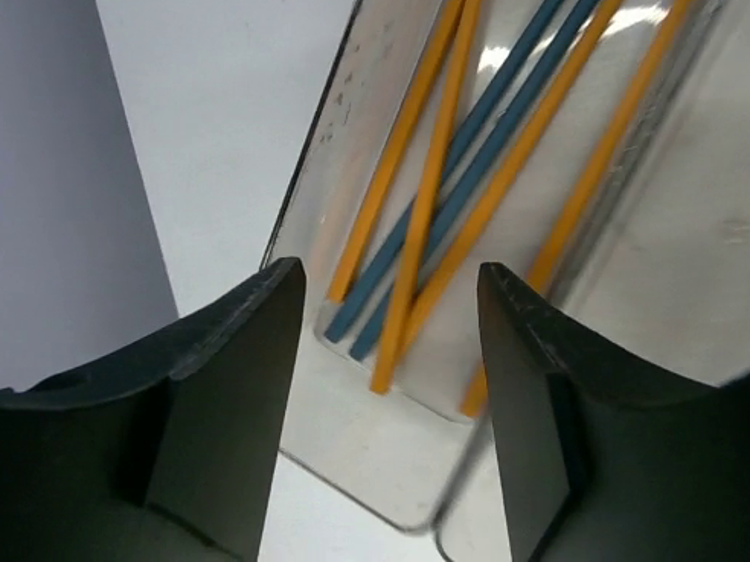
Quick check: fingertips to the thin blue chopstick at 506,124, along the approach axis, how far (m)? Return JSON. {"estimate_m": 0.064}
sideways offset the thin blue chopstick at 506,124 vs gripper
(in m) Return JSON. Positive means right. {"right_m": 0.037}
